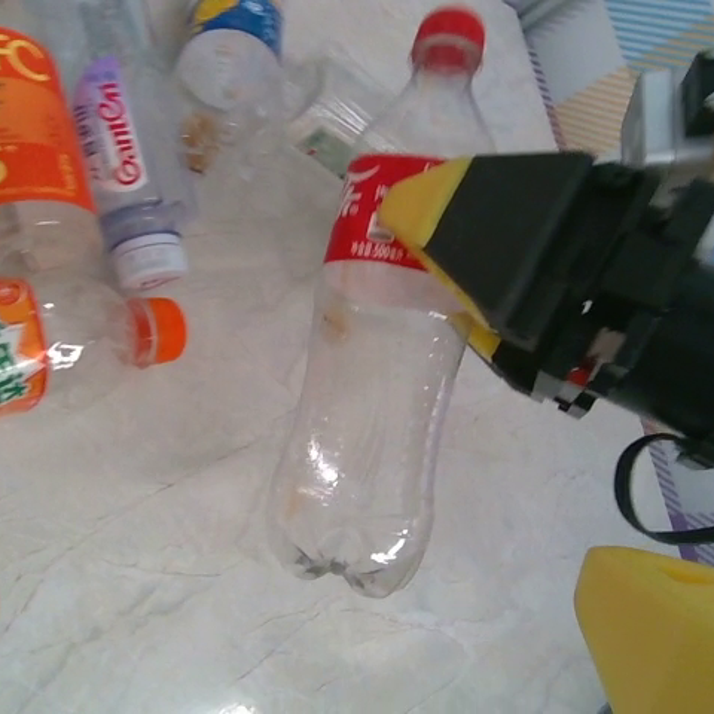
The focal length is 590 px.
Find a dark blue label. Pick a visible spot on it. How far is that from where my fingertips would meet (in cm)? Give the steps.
Where the fingertips would meet: at (283, 579), depth ≈ 9.3 cm
Dark blue label: at (265, 21), depth ≈ 31.5 cm
Forward = object depth - fingertip depth = 31.5 - 9.3 = 22.2 cm
Right of the fingertips ≈ -0.8 cm
Down from the fingertips ≈ -21.8 cm
Total distance = √(forward² + right² + down²) = √(22.2² + (-0.8)² + (-21.8)²) = 31.1 cm
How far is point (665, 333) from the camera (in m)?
0.179
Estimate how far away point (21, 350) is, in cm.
19.9
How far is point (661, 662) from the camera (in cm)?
7.7
